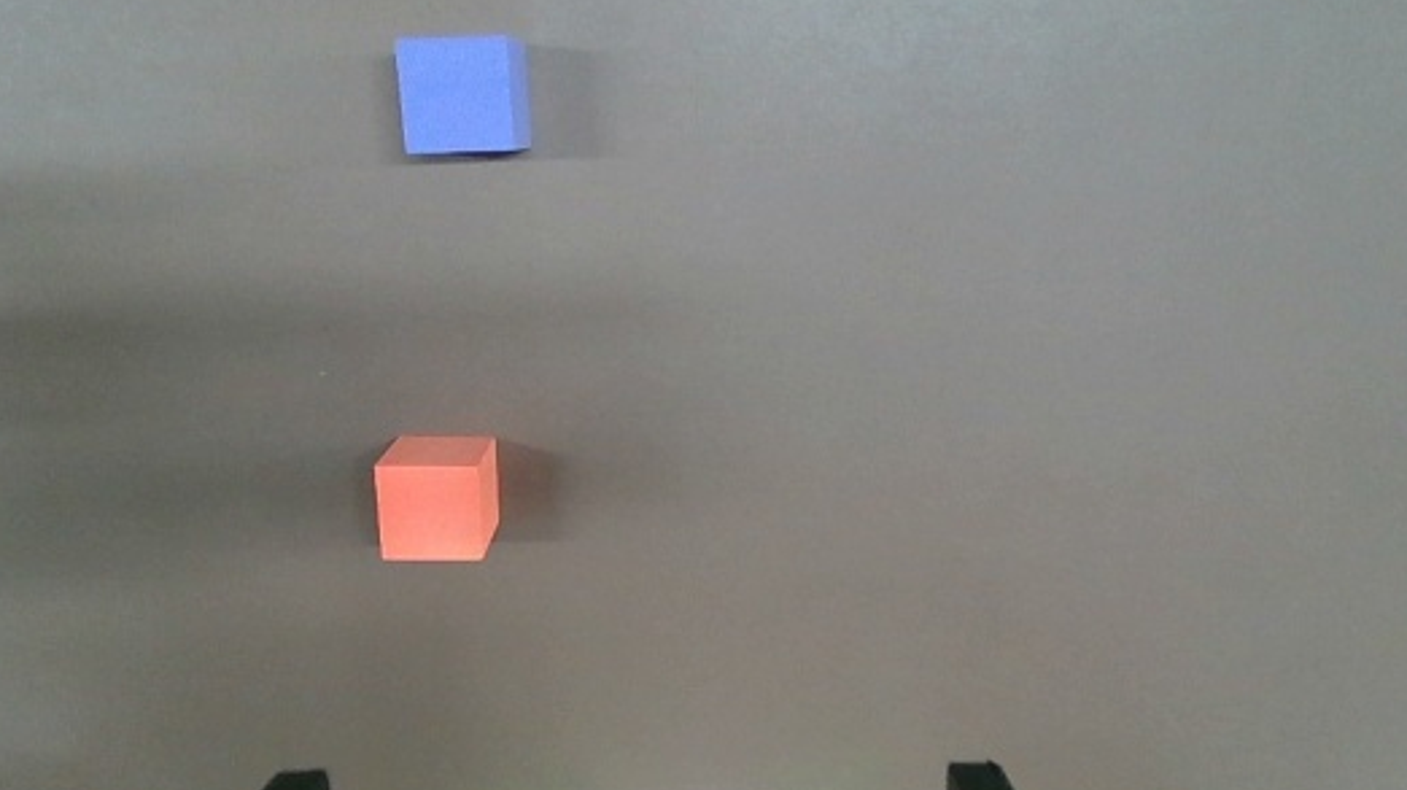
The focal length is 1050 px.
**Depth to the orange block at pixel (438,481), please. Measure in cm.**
62.1 centimetres

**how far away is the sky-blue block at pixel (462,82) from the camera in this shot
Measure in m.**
0.557 metres

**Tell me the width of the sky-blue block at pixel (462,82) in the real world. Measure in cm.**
6.8 centimetres

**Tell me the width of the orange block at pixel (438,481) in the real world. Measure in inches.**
2.8 inches

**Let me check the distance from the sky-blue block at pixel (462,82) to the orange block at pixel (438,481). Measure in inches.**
9.0 inches

